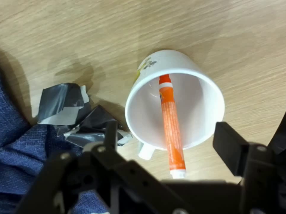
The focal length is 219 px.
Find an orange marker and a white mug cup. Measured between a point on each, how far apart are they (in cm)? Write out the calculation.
Orange marker: pixel (171, 128), depth ≈ 22.6 cm
White mug cup: pixel (175, 61), depth ≈ 20.9 cm
Gap in the image plane ≈ 6.5 cm
Depth gap = 22.6 − 20.9 = 1.7 cm
Distance = √(gap in the image plane² + depth gap²) = √(6.5² + 1.7²) = 6.7 cm
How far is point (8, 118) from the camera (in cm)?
29.6
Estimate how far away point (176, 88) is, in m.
0.280
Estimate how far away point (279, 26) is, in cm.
24.5
